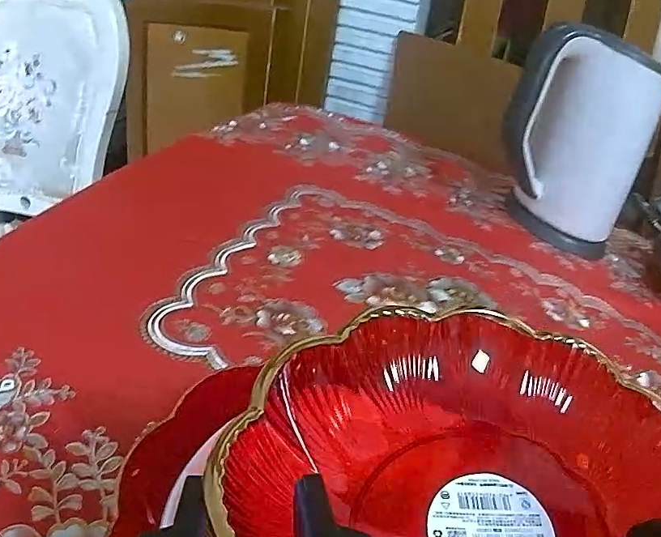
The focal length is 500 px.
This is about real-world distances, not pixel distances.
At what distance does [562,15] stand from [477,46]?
8.42 inches

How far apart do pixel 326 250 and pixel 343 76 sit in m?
0.86

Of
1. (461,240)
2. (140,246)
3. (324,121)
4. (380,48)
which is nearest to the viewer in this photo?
(140,246)

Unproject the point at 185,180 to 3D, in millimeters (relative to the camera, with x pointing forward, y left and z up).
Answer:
(479, 140, 91)

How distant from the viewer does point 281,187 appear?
19.60 inches

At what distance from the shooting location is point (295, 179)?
51.9 cm

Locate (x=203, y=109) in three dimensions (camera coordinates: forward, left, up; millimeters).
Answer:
(1181, 300, 405)

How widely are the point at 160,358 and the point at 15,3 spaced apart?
0.80 meters

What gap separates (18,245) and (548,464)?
39.2 cm

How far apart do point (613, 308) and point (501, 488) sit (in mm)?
385

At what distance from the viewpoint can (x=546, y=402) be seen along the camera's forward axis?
0.16 metres

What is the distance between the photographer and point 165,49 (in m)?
1.13

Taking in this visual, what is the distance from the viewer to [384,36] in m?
1.06

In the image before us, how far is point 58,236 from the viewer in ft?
1.20

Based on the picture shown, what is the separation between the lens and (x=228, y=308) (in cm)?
32.8

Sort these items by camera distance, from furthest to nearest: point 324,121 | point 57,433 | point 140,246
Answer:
1. point 324,121
2. point 140,246
3. point 57,433

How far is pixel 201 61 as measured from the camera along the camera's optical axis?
1118mm

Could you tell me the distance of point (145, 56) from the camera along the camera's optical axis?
3.786 feet

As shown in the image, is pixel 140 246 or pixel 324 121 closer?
pixel 140 246

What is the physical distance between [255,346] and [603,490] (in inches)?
8.51

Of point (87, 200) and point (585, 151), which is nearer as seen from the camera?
point (87, 200)

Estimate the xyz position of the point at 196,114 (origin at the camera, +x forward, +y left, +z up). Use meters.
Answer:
(1.193, 0.322, 0.398)

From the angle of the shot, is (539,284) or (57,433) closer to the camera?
(57,433)
